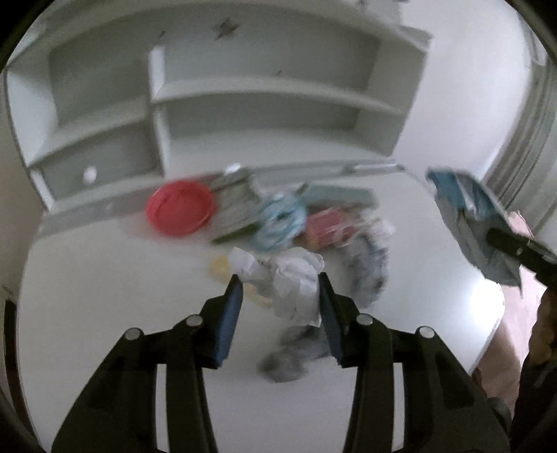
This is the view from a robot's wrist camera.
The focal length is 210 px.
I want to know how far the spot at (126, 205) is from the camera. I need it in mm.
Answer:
It's about 270 millimeters away.
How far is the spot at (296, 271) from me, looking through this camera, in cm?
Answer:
Somewhere near 11.4 centimeters.
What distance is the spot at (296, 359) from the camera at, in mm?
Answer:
Around 171 millimeters.
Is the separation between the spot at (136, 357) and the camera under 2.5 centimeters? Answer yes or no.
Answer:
No.
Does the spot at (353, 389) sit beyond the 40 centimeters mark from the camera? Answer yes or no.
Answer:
No.
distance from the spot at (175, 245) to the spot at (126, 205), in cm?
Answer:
The distance is about 12.6 centimeters.
